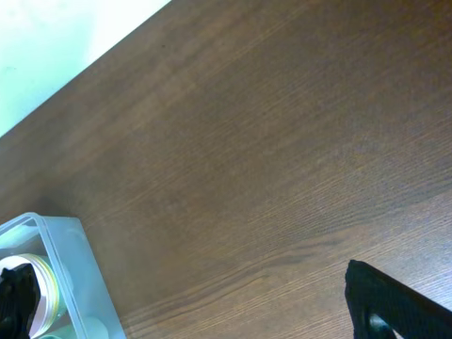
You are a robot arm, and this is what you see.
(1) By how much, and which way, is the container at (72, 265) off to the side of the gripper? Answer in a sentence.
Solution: With respect to the gripper tips, the lateral displacement of the container at (72, 265) is 15.4 centimetres left.
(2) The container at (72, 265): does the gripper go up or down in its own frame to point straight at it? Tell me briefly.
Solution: It's down in the gripper's frame.
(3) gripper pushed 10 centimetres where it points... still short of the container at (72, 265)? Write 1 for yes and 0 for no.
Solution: 1
